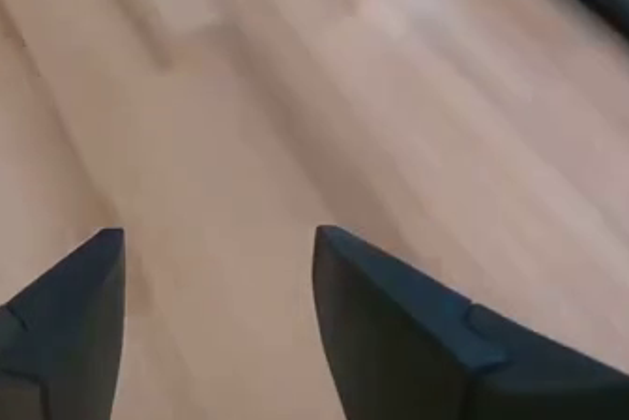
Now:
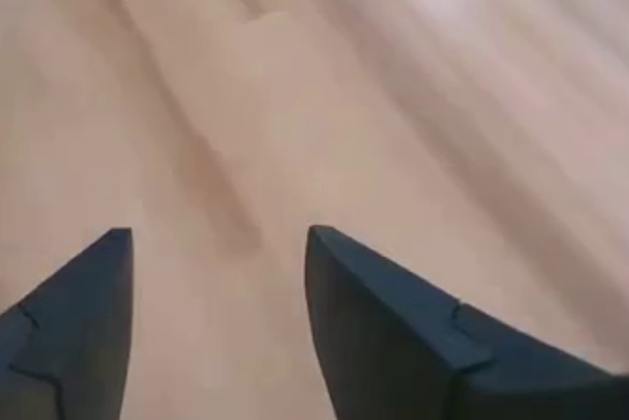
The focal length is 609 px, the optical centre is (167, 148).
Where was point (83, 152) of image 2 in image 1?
out of view
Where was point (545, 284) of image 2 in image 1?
hidden
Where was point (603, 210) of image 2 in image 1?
[483, 270]
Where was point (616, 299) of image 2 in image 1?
hidden
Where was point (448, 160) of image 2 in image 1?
[341, 219]
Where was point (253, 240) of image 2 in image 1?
[146, 302]
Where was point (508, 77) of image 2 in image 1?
[402, 136]
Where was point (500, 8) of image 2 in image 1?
[400, 65]
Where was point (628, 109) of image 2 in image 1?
[511, 169]
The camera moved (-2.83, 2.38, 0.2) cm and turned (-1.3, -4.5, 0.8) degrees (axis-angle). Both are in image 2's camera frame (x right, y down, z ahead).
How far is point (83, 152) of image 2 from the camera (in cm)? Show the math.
In image 1: out of view, so can't triangulate
Depth: about 33.2 cm
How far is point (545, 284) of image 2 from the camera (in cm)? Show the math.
In image 1: hidden, so can't triangulate
Depth: about 28.5 cm
